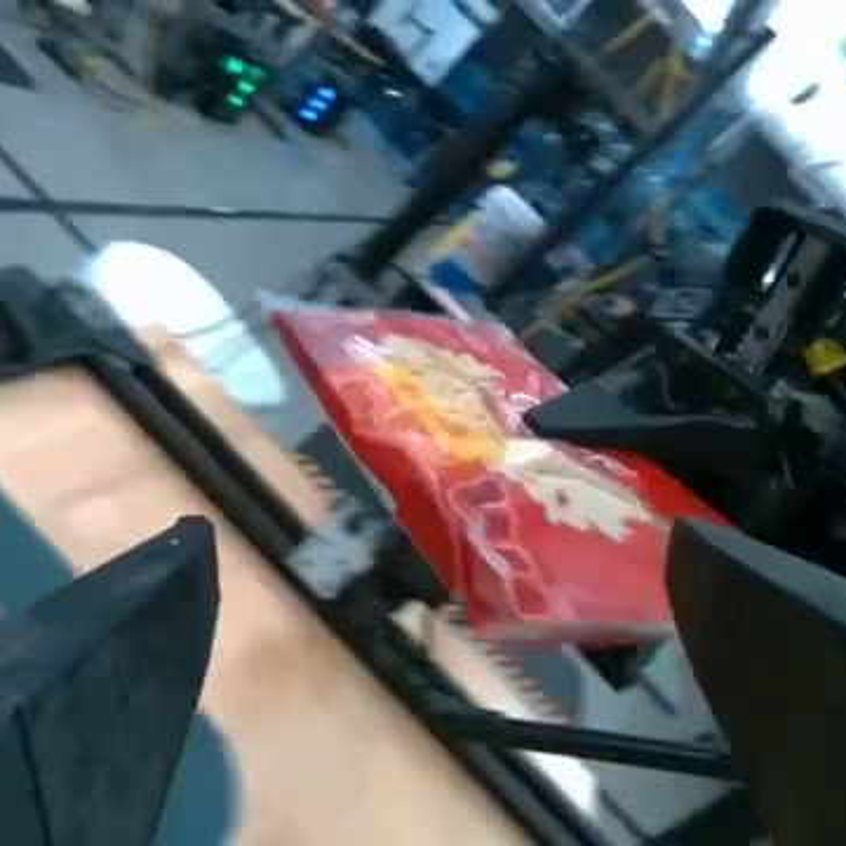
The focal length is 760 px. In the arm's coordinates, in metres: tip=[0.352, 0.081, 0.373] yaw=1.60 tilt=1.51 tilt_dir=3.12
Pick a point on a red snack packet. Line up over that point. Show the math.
Red snack packet: at (532, 515)
Spot straight below the gripper: below the picture
Gap right in the picture ≈ 0.047 m
Gap up in the picture ≈ 0.077 m
Picture right, in the arm's axes = (cos(yaw), sin(yaw)) = (cos(1.60), sin(1.60)) = (-0.029, 1.000)
Picture up, in the arm's axes = (-sin(yaw), cos(yaw)) = (-1.000, -0.029)
Move = gap right × picture right + gap up × picture up = 0.047 × (-0.029, 1.000) + 0.077 × (-1.000, -0.029) = (-0.078, 0.045) m
New position = tip + move = (0.352, 0.081) + (-0.078, 0.045) = (0.274, 0.126) m
Length of the move = √((-0.078)² + 0.045²) = 0.090 m
Lined up before the move (within 0.02 m)? 0.090 ≥ 0.02, so no
